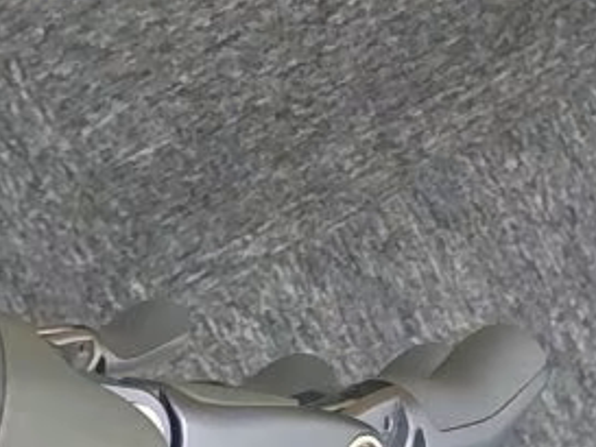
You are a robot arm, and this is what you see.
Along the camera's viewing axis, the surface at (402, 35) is 761 mm out.
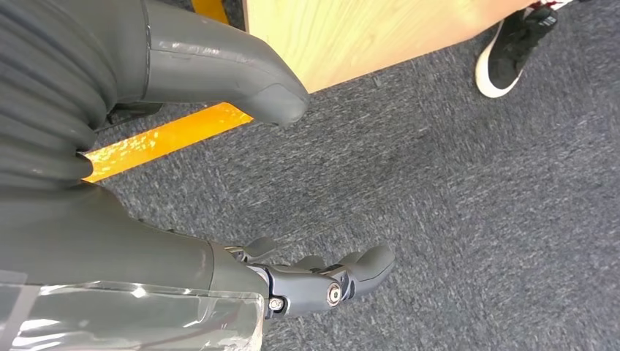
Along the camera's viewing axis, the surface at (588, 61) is 844 mm out.
